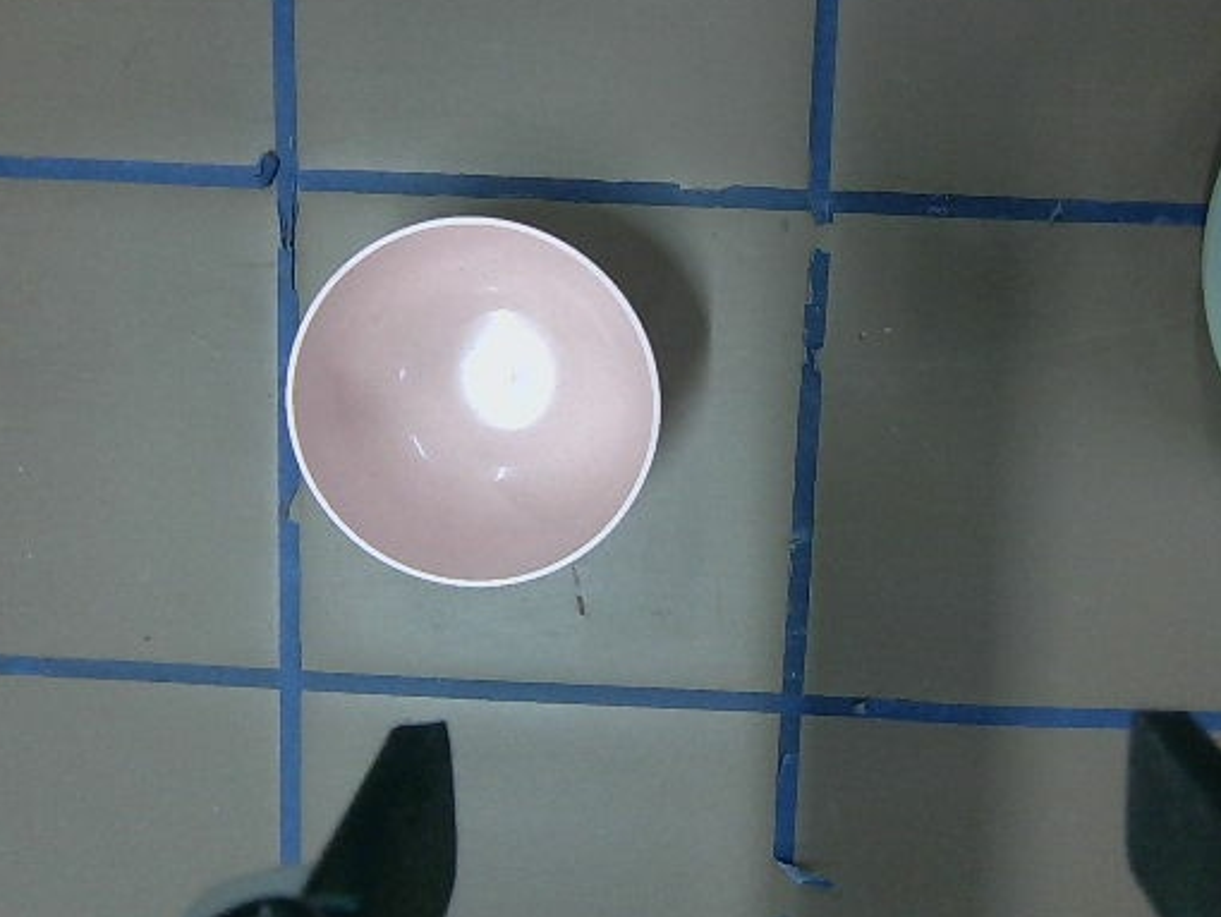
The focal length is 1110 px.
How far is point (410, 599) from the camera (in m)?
0.526
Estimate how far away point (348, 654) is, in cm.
53.1
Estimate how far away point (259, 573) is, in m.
0.526
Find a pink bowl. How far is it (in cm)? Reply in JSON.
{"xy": [475, 405], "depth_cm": 50.7}
